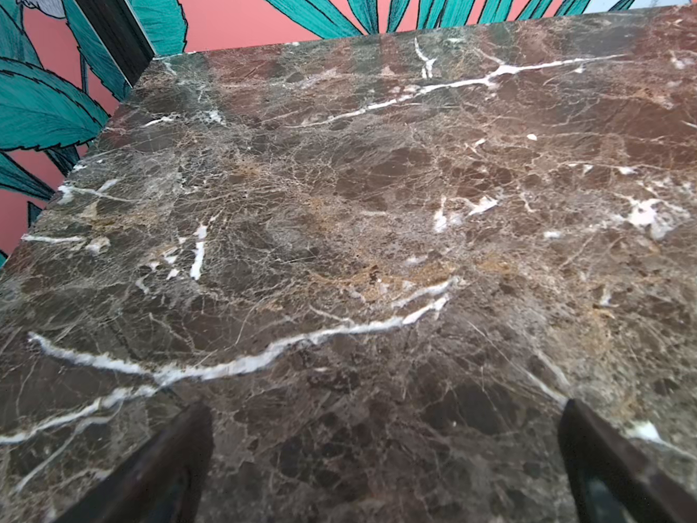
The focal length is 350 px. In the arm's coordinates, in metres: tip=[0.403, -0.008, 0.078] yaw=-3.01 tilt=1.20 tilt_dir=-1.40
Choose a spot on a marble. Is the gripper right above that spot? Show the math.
Marble: pixel (379, 242)
Where the gripper would land: (394, 468)
Gap right in the picture: about -0.005 m
Gap up in the picture: about 0.106 m
Picture right, in the arm's axes = (cos(yaw), sin(yaw)) = (cos(-3.01), sin(-3.01)) = (-0.991, -0.131)
Picture up, in the arm's axes = (-sin(yaw), cos(yaw)) = (0.131, -0.991)
Move = gap right * picture right + gap up * picture up = -0.005 * (-0.991, -0.131) + 0.106 * (0.131, -0.991) = (0.019, -0.104) m
New position = tip + move = (0.403, -0.008) + (0.019, -0.104) = (0.422, -0.112) m
Length of the move = sqrt(0.019^2 + (-0.104)^2) = 0.106 m
Lined up (within 0.02 m)? 0.106 >= 0.02, so no
